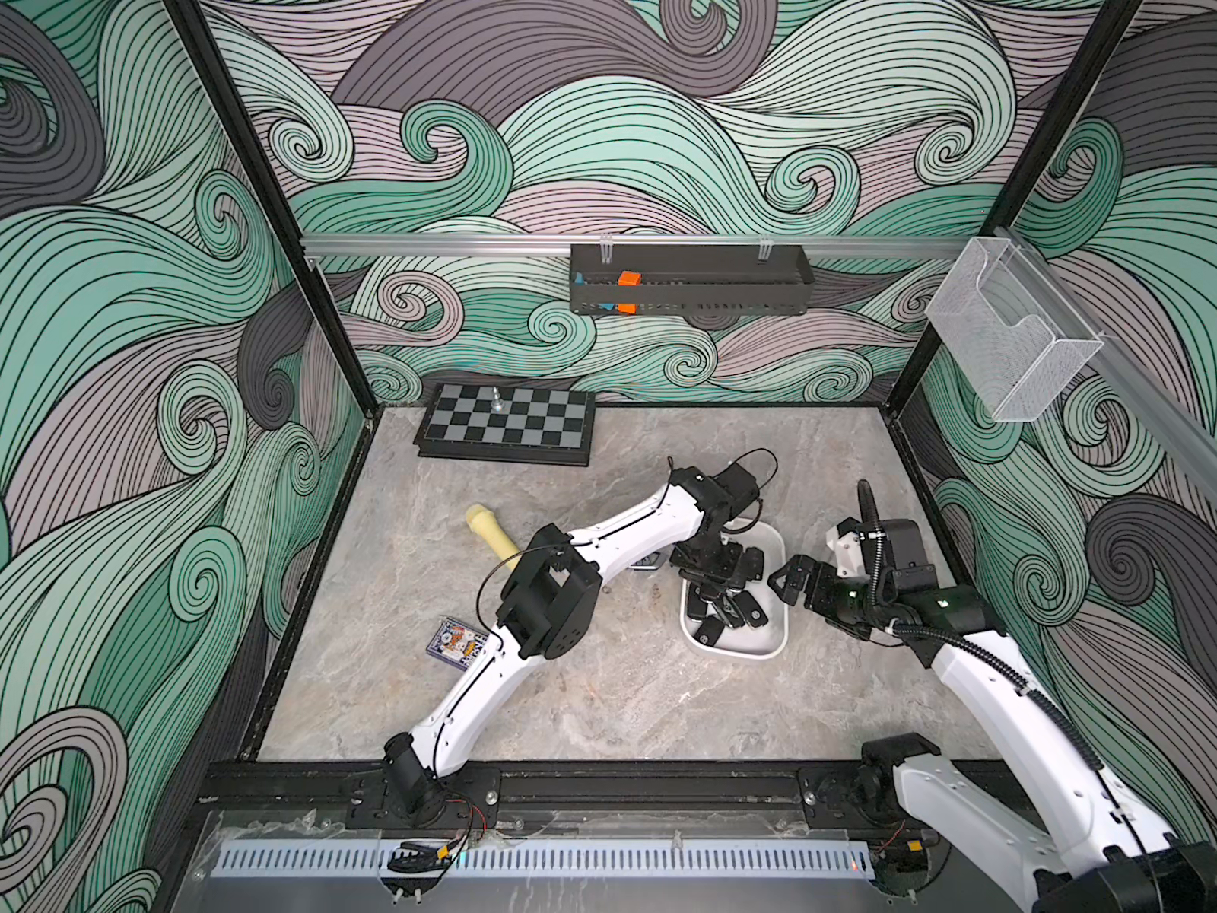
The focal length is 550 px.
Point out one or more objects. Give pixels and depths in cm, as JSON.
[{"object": "black grey chessboard", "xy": [463, 421], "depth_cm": 115.5}]
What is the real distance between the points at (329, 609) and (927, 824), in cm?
89.1
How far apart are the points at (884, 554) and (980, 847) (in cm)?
27.9
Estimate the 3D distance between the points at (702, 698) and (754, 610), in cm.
16.5
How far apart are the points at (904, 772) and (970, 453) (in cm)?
64.6
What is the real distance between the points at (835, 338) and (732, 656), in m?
0.702
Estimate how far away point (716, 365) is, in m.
1.212
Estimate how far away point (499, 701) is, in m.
0.639
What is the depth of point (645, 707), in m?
0.831
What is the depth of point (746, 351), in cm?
117.8
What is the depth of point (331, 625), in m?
0.913
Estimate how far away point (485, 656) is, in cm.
62.8
